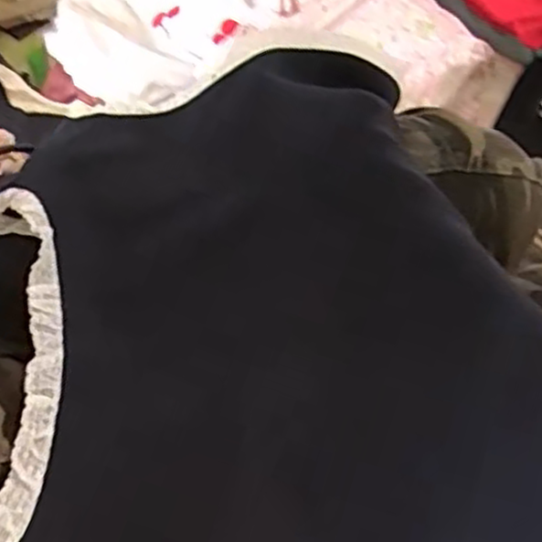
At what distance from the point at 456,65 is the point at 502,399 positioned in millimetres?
594

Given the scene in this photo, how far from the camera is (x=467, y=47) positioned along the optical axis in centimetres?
82.5

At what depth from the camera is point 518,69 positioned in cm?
87.2

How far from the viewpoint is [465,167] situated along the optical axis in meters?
0.401

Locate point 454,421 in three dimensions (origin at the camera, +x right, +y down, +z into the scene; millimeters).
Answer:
(79, 64, 310)

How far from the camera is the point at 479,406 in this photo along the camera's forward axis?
1.015ft

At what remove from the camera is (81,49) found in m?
0.894

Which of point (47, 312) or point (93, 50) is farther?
point (93, 50)

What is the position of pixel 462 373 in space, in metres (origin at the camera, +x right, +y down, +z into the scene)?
(0.084, 0.045, 0.316)

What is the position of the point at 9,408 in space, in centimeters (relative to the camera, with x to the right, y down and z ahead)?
(-10.6, 5.6, 31.2)

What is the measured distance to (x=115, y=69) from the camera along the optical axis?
86.6cm

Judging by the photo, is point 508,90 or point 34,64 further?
point 34,64

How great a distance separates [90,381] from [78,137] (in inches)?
6.47

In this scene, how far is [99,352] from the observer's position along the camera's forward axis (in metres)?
0.343

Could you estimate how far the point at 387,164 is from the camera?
14.53 inches

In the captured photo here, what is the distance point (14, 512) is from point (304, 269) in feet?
0.548

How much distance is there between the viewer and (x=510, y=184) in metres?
0.408

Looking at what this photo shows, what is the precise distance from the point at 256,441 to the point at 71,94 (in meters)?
0.676

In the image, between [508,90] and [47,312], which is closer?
[47,312]

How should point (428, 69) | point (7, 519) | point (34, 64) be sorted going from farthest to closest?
point (34, 64) > point (428, 69) > point (7, 519)

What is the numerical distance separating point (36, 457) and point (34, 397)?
27 millimetres

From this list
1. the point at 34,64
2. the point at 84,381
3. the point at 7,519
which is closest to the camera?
the point at 7,519

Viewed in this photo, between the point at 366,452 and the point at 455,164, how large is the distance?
176 millimetres
